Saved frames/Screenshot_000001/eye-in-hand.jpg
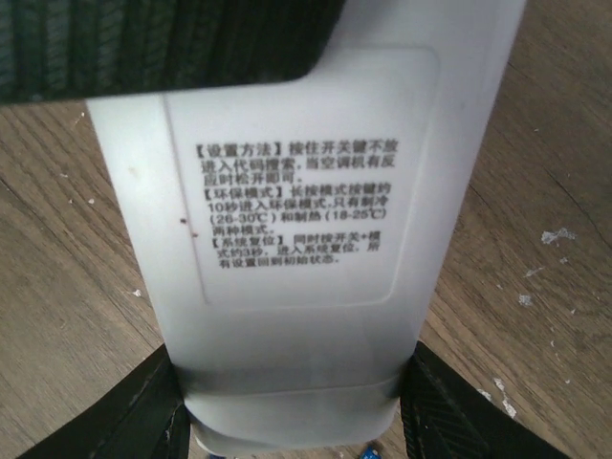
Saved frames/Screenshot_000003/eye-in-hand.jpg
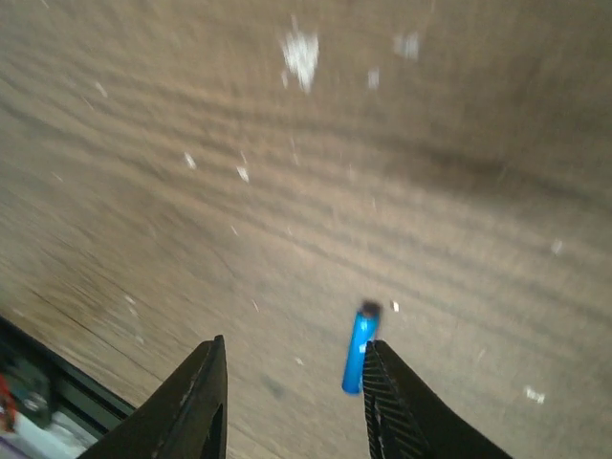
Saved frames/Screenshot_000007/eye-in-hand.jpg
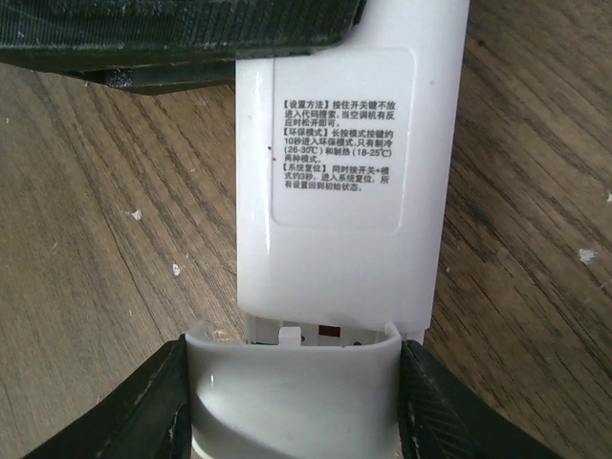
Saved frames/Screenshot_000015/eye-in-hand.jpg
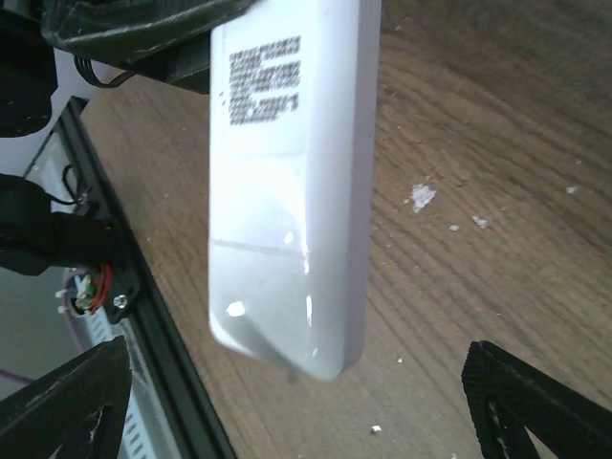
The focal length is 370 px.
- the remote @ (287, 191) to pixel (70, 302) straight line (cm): 50.1
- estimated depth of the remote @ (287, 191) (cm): 10.1
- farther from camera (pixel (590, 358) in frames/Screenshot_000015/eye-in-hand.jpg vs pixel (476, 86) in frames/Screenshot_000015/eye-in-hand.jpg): pixel (476, 86) in frames/Screenshot_000015/eye-in-hand.jpg
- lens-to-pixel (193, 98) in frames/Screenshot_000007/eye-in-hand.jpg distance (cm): 15.9
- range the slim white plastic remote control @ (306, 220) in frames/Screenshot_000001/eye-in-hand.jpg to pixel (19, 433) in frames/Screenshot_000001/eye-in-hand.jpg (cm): 28.9
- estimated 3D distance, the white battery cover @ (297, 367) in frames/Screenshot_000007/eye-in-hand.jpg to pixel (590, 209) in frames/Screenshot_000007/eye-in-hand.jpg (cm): 9.4
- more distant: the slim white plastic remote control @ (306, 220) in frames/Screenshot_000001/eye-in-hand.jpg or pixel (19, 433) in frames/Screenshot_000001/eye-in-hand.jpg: pixel (19, 433) in frames/Screenshot_000001/eye-in-hand.jpg
